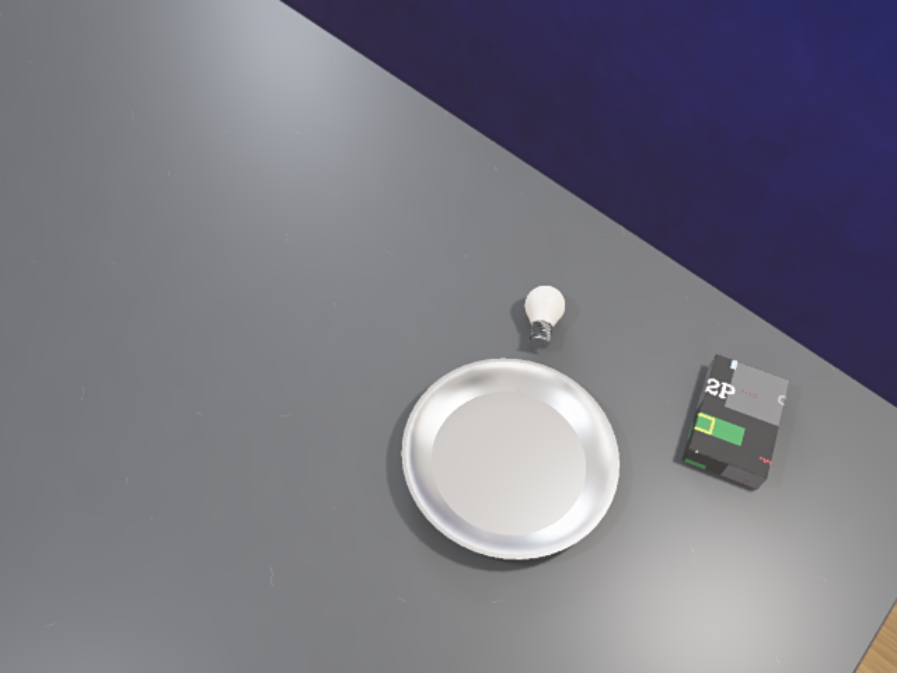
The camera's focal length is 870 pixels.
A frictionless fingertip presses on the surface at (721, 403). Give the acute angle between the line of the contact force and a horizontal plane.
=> 90 deg
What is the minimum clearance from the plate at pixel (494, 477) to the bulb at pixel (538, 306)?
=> 0.8in
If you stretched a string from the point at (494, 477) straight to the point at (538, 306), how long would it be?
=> 5.7in
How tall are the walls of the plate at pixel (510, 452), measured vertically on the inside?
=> 0.6in
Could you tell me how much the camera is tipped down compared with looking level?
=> 58 deg
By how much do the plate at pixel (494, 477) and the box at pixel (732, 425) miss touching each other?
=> 2.1in
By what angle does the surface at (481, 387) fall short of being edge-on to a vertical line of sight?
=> 63 deg
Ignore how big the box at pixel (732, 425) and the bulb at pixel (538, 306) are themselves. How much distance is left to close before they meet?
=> 4.9in
